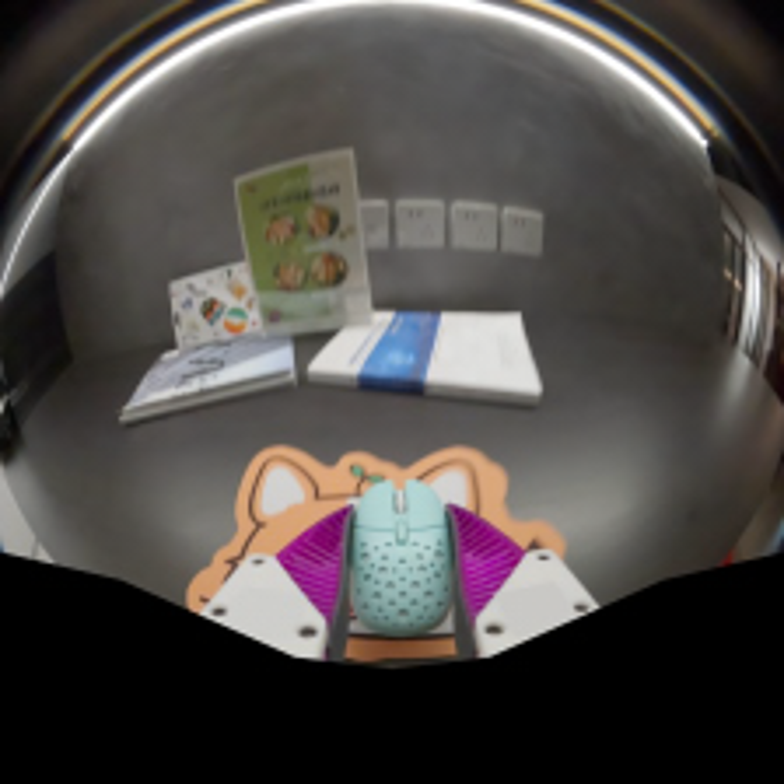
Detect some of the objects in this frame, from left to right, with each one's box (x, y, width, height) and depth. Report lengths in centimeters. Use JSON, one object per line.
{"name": "white notebook", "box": [119, 332, 179, 92], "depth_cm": 41.4}
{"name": "small white patterned card", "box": [168, 262, 94, 88], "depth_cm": 53.1}
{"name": "orange cartoon mouse pad", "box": [186, 444, 381, 218], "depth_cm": 24.9}
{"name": "green menu sign", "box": [234, 150, 137, 186], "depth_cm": 45.1}
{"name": "white notebook", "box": [308, 312, 234, 94], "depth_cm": 41.6}
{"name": "white wall socket", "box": [360, 200, 28, 48], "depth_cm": 48.9}
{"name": "white wall socket", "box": [396, 200, 48, 48], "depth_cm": 50.1}
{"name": "white wall socket", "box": [452, 203, 45, 49], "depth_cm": 50.4}
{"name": "white wall socket", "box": [500, 206, 42, 50], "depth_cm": 49.9}

